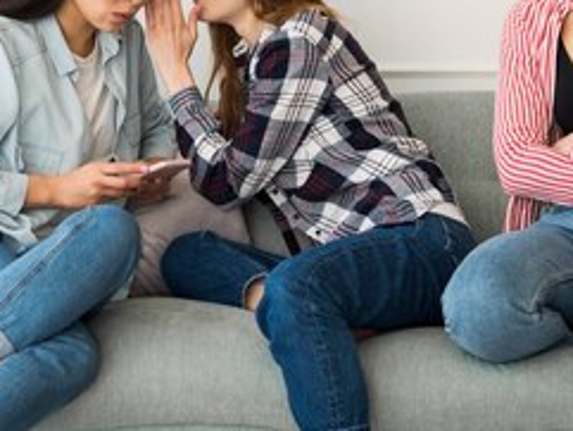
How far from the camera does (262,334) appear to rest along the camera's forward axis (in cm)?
291

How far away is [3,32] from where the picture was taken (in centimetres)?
311

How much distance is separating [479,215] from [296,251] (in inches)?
16.3

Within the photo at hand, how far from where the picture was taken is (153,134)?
11.1 ft

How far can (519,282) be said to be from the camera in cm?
285

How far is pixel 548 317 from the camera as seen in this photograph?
2.88 meters

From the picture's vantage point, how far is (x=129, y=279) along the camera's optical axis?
3.03 metres

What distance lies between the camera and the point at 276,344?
2.83m

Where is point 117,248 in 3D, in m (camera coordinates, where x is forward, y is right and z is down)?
(2.85, -0.26, 0.05)

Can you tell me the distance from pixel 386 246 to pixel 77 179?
0.52 meters

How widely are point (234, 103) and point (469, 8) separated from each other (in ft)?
2.29

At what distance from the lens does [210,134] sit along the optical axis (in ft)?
10.3

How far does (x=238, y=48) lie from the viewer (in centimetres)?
327

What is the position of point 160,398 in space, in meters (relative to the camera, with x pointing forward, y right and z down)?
(2.88, -0.19, 0.28)

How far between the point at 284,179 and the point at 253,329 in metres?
0.34

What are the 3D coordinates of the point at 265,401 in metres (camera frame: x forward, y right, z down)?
(2.88, -0.03, 0.29)

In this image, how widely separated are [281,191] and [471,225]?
1.51 feet

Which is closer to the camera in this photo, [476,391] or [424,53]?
[476,391]

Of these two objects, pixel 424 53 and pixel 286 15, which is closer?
pixel 286 15

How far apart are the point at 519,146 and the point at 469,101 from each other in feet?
1.40
